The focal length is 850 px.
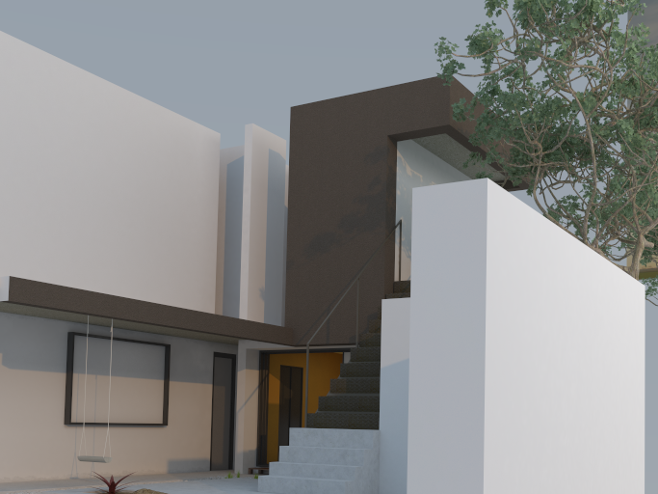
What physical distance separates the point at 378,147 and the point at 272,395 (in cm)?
456

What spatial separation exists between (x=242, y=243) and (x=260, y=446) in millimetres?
3379

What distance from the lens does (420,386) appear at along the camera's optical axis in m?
4.99

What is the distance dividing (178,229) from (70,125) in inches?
97.1

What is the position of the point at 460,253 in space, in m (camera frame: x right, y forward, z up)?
(0.77, 5.02, -0.04)

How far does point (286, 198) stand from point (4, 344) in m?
7.01

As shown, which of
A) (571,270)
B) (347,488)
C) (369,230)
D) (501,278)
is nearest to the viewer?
(501,278)

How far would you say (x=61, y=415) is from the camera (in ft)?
38.0

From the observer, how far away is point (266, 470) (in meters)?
13.7

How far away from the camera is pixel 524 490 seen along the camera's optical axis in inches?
205

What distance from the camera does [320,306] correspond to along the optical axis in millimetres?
12882

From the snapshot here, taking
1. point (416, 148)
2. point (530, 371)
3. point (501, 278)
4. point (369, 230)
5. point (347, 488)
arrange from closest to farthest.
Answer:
point (501, 278)
point (530, 371)
point (347, 488)
point (369, 230)
point (416, 148)

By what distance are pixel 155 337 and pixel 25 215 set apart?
285 cm

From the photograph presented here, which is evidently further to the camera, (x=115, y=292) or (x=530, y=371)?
(x=115, y=292)

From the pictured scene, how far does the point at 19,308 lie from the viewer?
34.7 feet

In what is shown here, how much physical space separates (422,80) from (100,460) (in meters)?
6.91

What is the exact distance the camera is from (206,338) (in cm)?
1380

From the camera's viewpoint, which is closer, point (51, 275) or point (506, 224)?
point (506, 224)

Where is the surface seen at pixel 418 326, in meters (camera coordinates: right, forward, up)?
(0.54, 5.07, -0.47)

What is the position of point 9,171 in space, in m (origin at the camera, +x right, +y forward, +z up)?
(-4.15, 11.40, 0.96)

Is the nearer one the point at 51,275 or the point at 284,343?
the point at 51,275

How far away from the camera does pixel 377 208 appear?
41.5ft

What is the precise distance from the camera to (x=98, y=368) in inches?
482
